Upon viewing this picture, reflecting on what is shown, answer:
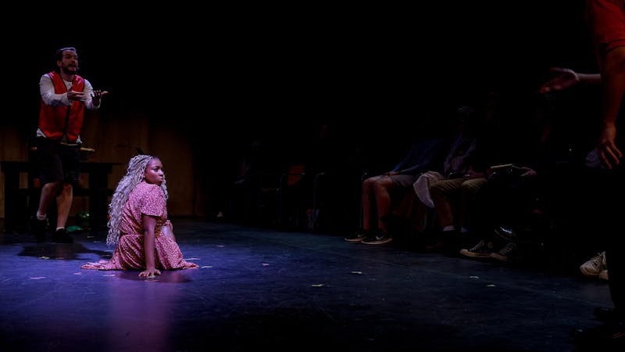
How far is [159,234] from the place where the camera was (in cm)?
328

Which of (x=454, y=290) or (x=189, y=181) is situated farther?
(x=189, y=181)

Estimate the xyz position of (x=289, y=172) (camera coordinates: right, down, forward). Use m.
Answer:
(-0.31, -0.05, 7.92)

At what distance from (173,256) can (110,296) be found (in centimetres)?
91

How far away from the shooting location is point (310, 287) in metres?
2.75

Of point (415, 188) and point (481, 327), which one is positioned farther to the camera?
point (415, 188)

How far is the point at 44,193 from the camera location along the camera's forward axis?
468 cm

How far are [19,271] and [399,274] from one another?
2056 mm

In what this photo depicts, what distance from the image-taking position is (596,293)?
268cm

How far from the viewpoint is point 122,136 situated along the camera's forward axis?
8703 mm

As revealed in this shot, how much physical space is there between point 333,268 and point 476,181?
1.41 meters

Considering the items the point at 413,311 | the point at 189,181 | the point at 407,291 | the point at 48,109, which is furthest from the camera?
the point at 189,181

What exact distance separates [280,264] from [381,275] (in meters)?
0.73

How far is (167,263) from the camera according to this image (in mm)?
3277

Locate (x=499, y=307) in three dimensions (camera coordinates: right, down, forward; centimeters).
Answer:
(75, 53, 234)

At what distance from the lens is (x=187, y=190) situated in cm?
927

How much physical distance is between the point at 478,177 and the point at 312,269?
63.8 inches

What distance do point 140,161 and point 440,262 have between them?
2.00m

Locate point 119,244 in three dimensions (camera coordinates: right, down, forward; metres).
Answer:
(-1.08, 0.38, 3.27)

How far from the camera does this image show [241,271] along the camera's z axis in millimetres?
3279

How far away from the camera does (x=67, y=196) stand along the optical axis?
4840mm

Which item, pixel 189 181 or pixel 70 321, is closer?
pixel 70 321

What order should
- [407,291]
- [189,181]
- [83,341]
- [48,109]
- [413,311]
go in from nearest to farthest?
[83,341], [413,311], [407,291], [48,109], [189,181]
